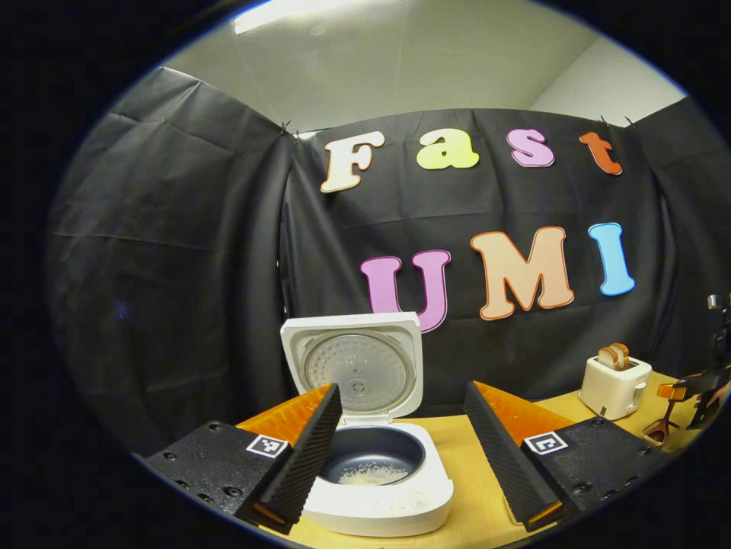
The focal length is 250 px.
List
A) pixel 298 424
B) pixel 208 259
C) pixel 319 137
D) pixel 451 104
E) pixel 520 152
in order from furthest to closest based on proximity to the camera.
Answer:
pixel 451 104
pixel 319 137
pixel 520 152
pixel 208 259
pixel 298 424

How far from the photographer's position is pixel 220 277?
0.613 m

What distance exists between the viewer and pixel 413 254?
2.499 feet

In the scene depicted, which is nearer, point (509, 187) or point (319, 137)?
point (509, 187)

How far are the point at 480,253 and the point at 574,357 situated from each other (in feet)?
1.713

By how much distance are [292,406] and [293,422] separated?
18 mm

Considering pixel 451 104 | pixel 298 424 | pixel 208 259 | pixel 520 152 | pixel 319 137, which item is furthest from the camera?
pixel 451 104

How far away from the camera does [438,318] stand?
70.8cm

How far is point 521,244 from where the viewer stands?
2.074ft

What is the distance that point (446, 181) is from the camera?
2.429ft

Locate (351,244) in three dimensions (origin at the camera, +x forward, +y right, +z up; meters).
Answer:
(0.856, -0.051, 0.120)

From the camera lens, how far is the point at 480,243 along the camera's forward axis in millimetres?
667

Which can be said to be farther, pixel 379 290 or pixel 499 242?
pixel 379 290

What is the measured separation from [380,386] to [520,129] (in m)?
1.073

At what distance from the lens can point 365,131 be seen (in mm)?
905

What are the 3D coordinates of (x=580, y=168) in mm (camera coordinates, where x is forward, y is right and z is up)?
(555, 779, 463)

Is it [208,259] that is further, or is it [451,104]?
[451,104]

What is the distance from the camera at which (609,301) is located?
0.488 metres

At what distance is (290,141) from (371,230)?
705 mm

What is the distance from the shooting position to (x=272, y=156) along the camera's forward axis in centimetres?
86.0

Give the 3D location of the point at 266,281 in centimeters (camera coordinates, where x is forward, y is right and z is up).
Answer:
(77.9, -33.6, -2.7)

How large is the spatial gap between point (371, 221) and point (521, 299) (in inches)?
22.67

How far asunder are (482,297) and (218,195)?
87.5 centimetres
